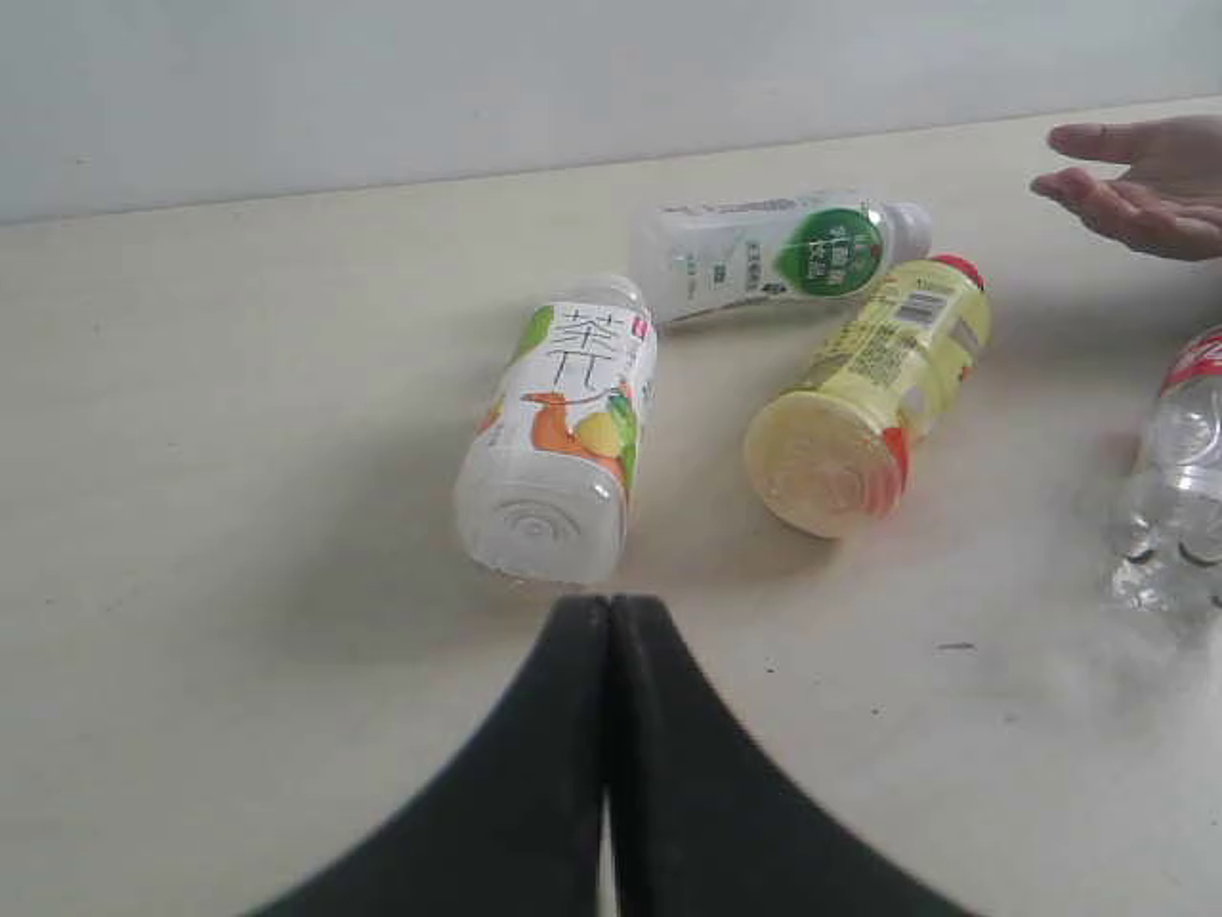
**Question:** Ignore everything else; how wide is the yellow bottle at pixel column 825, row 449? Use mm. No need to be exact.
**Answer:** about 58mm

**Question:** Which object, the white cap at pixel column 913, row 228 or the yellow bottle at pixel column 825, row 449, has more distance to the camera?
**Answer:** the white cap

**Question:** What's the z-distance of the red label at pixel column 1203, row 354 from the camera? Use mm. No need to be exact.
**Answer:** about 420mm

